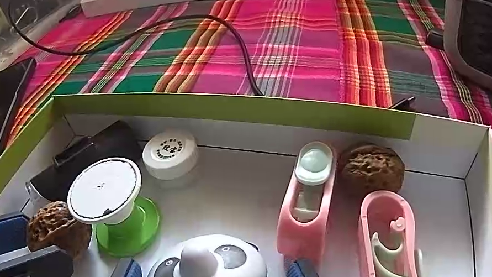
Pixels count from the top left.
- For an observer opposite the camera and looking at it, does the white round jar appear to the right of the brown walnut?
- no
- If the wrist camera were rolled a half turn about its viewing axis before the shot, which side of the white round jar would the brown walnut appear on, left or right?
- right
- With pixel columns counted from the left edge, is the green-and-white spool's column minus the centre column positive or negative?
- negative
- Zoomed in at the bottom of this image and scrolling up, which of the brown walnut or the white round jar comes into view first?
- the brown walnut
